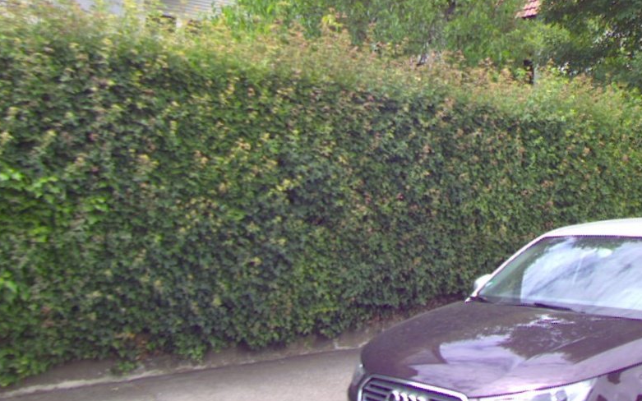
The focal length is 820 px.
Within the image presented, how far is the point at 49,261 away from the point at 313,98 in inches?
97.6

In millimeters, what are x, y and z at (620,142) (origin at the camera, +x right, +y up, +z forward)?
(3530, 655, 9419)

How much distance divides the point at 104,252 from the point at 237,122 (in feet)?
4.53

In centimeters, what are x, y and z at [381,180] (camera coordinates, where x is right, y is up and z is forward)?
(54, 17, 719)

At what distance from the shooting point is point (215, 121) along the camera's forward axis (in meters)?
6.18

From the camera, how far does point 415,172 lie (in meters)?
7.35

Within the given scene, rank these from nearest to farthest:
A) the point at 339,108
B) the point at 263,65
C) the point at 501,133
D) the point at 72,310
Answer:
the point at 72,310
the point at 263,65
the point at 339,108
the point at 501,133

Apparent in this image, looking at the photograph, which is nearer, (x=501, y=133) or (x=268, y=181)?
(x=268, y=181)

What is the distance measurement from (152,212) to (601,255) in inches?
120

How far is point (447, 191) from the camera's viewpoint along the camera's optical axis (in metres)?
7.68

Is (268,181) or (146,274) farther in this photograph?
(268,181)

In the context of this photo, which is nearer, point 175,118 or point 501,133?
point 175,118

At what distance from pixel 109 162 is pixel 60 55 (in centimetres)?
76

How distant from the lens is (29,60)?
5446mm

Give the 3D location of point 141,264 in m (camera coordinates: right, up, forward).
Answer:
(-1.25, -0.43, 5.83)

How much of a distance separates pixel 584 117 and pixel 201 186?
4858mm

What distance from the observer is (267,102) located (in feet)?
21.4

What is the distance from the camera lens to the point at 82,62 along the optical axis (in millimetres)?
5641

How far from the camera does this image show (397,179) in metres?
7.33

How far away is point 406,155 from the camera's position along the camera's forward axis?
24.2 feet

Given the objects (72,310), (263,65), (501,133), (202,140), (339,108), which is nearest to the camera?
(72,310)

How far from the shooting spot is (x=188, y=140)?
604 cm

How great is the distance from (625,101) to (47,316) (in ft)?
24.5
